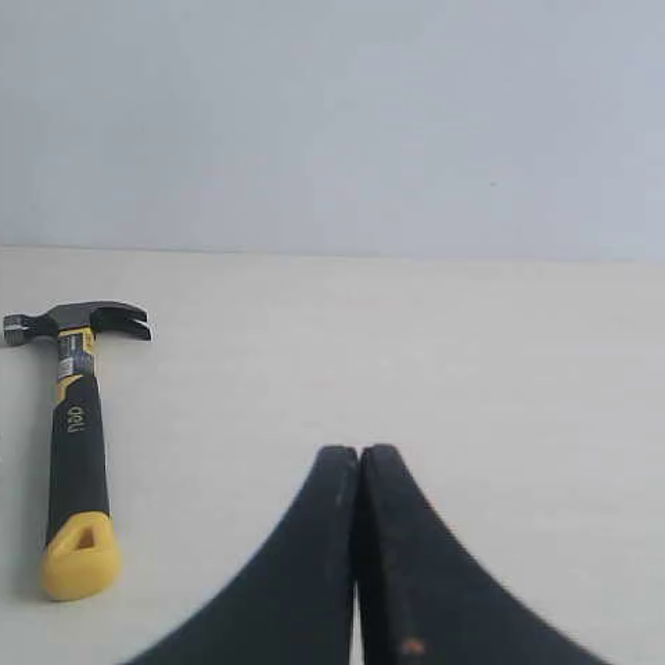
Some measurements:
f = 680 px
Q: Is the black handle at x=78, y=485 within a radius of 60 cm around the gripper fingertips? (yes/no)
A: Yes.
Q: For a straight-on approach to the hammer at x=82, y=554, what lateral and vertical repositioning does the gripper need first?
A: 12.6 cm to the left; 14.7 cm down.
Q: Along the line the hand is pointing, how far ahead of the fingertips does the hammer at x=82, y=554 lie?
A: Approx. 16.0 cm.
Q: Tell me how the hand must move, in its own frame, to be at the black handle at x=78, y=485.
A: 14.4 cm to the left; 14.0 cm down; 20.4 cm forward.
